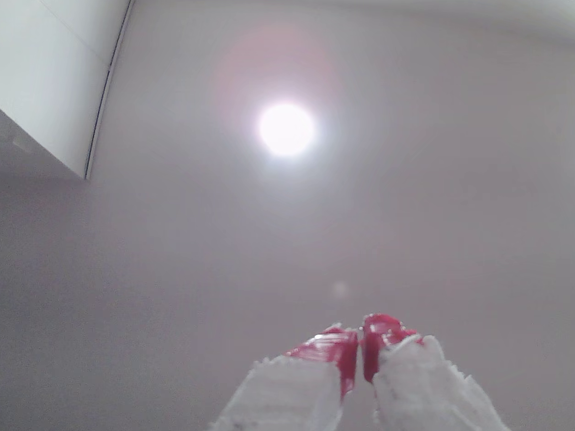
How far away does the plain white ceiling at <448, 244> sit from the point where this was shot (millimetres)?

869 millimetres

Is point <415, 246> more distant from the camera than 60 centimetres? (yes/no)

Yes

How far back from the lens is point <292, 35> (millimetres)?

958 millimetres

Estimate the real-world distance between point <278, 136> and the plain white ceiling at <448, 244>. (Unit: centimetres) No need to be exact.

33 centimetres

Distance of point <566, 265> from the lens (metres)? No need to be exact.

0.85 metres

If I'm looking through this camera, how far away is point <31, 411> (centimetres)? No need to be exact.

87 centimetres

